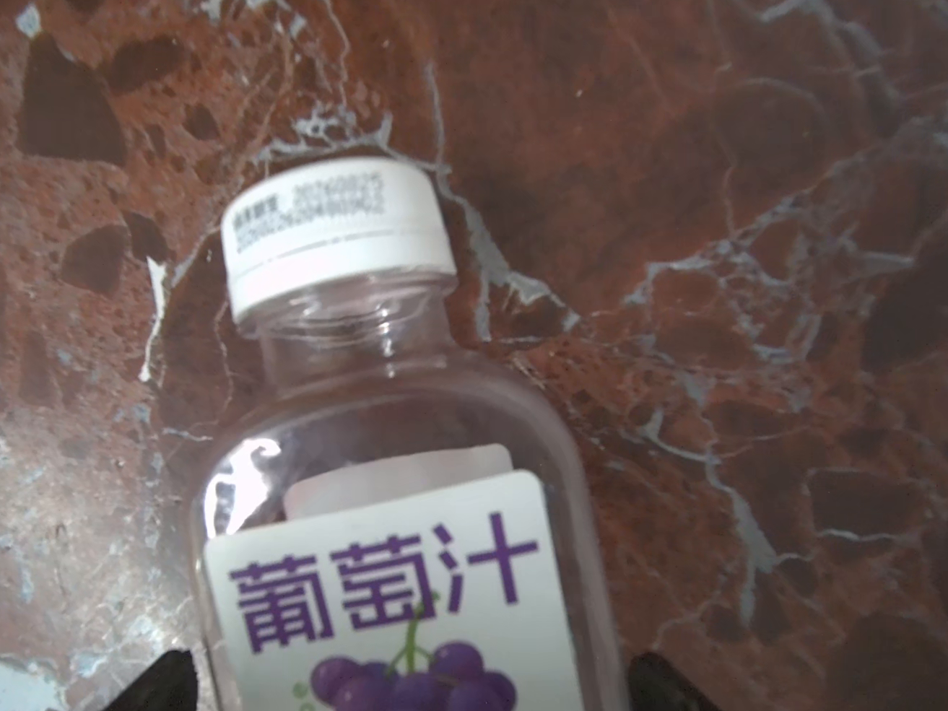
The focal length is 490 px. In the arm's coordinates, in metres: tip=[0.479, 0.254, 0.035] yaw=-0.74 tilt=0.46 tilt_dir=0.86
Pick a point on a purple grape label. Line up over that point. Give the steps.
Purple grape label: pixel (399, 649)
Going straight down, the gripper lands at: (397, 673)
Offset right in the image ≈ 0.001 m
Offset up in the image ≈ 0.014 m
Image right, in the arm's axes = (cos(yaw), sin(yaw)) = (cos(-0.74), sin(-0.74)) = (0.738, -0.674)
Image up, in the arm's axes = (-sin(yaw), cos(yaw)) = (0.674, 0.738)
Move = offset right × image right + offset up × image up = 0.001 × (0.738, -0.674) + 0.014 × (0.674, 0.738) = (0.010, 0.010) m
Target = tip + move = (0.479, 0.254) + (0.010, 0.010) = (0.489, 0.264) m
Distance to move = √(0.010² + 0.010²) = 0.014 m
Lined up already (within 0.02 m)? 0.014 < 0.02, so yes
